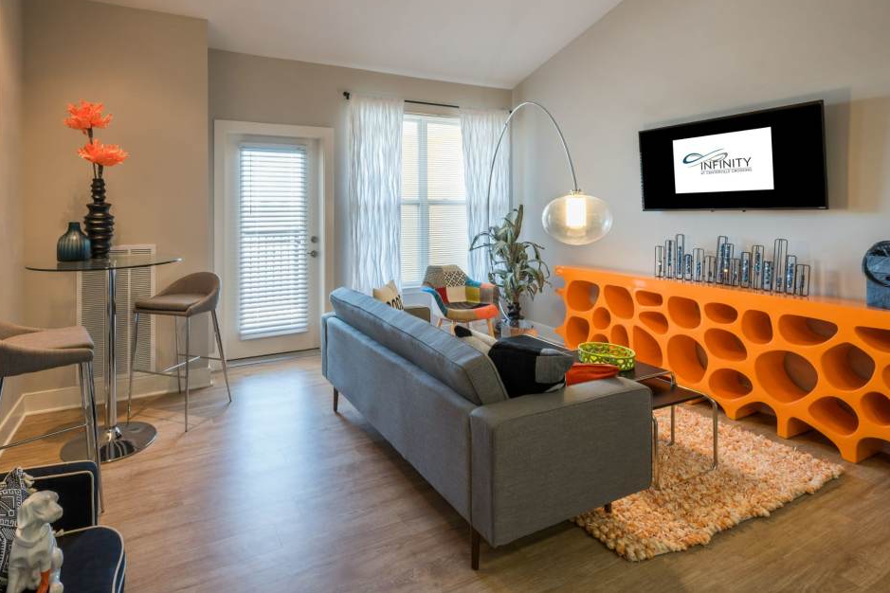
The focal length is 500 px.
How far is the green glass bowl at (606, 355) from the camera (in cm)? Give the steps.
Edges: (576, 348), (635, 363)
Actual size ≈ 31.0 cm
Apparent size = sqrt((635 - 576)^2 + (363 - 348)^2) = 61 px
Distance = focal length * actual size / apparent size = 500 * 31.0 / 61 = 254.1 cm
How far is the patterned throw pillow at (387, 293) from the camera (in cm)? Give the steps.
Edges: (372, 295), (401, 295)
Actual size ≈ 20.7 cm
Apparent size = 401 - 372 = 29 px
Distance = focal length * actual size / apparent size = 500 * 20.7 / 29 = 356.9 cm
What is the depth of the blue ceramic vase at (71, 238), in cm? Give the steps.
Edges: (72, 220), (72, 261)
Actual size ≈ 23.6 cm
Apparent size = 261 - 220 = 41 px
Distance = focal length * actual size / apparent size = 500 * 23.6 / 41 = 287.8 cm
